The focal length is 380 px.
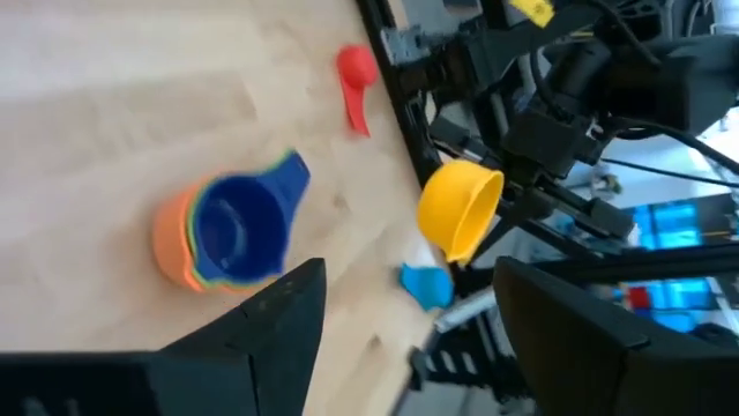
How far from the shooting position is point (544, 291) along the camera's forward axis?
3.16 inches

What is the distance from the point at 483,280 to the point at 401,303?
20.3 centimetres

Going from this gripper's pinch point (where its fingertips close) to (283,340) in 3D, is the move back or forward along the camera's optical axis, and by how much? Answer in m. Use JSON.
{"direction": "back", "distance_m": 0.033}

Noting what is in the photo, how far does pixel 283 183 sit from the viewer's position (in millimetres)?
294

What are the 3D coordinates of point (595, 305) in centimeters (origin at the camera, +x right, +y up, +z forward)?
(4.4, -1.9, 7.3)

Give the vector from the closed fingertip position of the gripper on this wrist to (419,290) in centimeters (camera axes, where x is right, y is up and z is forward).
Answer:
(5.9, -9.7, 44.0)

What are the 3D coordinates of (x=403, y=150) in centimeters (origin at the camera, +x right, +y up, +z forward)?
(5.0, 9.8, 60.7)

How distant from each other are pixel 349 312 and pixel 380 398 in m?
0.115

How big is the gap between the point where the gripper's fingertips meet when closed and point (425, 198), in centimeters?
16.2

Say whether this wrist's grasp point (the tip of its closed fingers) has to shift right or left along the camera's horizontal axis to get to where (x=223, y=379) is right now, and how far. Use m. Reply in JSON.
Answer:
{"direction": "left", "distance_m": 0.031}

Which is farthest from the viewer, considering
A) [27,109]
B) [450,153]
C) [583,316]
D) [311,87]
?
[311,87]

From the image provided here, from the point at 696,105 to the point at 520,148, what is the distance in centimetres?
11.2

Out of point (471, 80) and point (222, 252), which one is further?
point (471, 80)

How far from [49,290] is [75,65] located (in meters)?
0.143

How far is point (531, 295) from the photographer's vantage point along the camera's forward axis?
0.084 m

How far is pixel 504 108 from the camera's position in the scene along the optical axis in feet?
3.030

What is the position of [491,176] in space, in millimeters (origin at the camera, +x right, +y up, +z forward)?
(83, 25, 260)

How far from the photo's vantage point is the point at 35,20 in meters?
0.225

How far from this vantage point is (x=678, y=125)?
0.815 ft

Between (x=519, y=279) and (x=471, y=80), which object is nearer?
(x=519, y=279)

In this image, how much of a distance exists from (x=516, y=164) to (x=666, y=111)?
10.3 cm

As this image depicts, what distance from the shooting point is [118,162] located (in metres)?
0.250

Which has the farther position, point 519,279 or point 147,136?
point 147,136

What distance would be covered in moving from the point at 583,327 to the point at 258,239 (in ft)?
0.845

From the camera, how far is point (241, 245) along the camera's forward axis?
29.6cm

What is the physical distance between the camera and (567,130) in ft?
0.815

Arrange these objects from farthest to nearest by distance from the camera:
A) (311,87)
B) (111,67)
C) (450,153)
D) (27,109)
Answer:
(311,87), (450,153), (111,67), (27,109)
